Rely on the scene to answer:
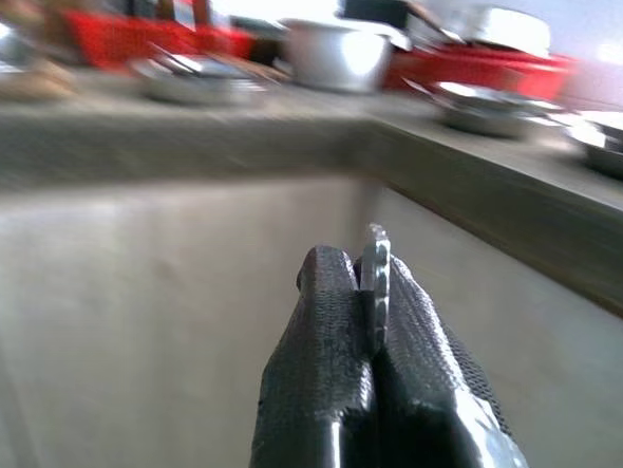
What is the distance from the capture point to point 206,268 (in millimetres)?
545

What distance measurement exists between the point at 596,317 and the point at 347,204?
0.317 meters

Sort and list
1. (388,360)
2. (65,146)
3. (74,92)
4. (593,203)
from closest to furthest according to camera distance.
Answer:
(388,360) < (593,203) < (65,146) < (74,92)

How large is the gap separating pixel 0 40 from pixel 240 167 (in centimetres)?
26.1

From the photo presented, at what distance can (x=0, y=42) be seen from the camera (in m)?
0.419

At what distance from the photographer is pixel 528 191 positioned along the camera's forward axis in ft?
1.344

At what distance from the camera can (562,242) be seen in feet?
1.272

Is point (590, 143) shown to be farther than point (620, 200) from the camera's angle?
Yes

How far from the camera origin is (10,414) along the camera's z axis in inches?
20.62

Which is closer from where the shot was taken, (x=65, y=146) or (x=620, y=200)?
(x=620, y=200)

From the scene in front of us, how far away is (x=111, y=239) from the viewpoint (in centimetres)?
47.8

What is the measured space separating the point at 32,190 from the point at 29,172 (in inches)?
0.73

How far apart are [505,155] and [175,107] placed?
378 mm

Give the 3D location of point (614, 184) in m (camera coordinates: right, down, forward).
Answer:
(0.290, -0.048, 0.409)

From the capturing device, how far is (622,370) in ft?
1.210

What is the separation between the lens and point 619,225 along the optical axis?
13.46 inches

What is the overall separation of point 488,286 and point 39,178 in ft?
1.597

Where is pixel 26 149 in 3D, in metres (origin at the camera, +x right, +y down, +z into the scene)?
(-0.271, -0.081, 0.409)

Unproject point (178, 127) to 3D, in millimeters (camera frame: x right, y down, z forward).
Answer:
(-143, -115, 461)

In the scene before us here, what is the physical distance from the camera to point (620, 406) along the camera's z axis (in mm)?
375

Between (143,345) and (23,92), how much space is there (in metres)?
0.320

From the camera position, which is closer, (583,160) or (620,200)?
(620,200)

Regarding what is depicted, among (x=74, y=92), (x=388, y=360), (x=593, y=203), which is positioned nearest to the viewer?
(x=388, y=360)
